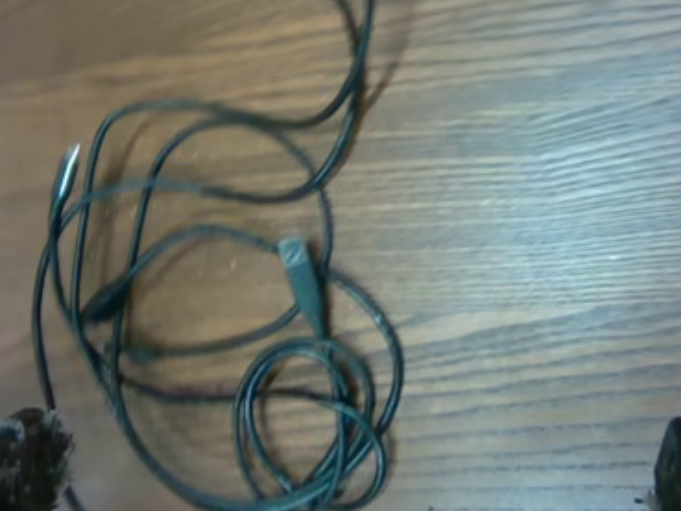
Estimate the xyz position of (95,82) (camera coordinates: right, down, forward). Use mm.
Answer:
(-156, -111, 384)

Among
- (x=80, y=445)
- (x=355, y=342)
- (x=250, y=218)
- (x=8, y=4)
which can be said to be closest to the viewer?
(x=355, y=342)

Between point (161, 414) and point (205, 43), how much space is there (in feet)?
0.71

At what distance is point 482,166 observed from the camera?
0.28m

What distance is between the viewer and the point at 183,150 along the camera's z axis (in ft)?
1.16

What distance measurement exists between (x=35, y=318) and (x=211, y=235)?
0.451ft

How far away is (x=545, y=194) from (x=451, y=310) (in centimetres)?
7.0

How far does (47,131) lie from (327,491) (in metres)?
0.29

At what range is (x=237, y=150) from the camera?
339 millimetres

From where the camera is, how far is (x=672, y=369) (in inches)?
9.77

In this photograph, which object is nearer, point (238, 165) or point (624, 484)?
point (624, 484)

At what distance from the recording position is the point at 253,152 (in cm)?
33.4

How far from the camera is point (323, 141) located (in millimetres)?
317

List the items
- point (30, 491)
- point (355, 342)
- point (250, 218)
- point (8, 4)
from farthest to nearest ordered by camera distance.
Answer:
point (8, 4)
point (250, 218)
point (355, 342)
point (30, 491)

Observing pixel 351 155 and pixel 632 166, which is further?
pixel 351 155

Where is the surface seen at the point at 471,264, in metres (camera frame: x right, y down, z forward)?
(0.063, 0.004, 0.284)

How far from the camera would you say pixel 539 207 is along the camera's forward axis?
0.27 meters

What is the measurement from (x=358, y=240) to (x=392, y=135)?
56 mm

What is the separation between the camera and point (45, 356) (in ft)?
1.29

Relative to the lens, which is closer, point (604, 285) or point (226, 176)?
point (604, 285)

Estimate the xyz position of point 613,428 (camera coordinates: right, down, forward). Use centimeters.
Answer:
(11.9, 7.5, 25.7)

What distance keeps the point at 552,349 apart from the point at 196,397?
19.6 centimetres

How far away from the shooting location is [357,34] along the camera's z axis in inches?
12.24
